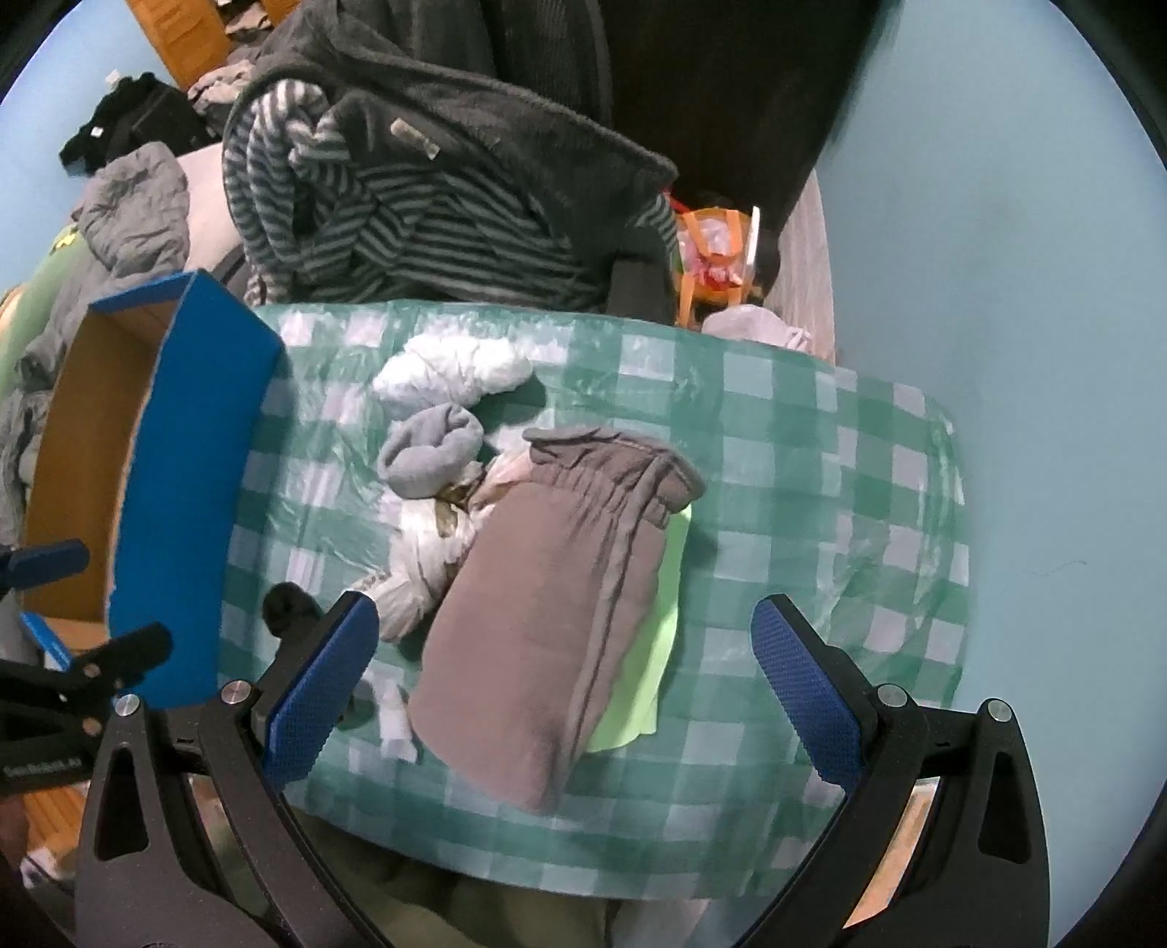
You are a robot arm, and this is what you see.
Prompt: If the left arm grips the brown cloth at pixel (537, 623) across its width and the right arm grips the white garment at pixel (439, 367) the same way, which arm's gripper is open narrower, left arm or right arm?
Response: right arm

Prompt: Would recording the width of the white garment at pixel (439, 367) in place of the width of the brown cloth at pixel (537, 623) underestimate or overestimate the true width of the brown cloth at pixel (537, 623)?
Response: underestimate

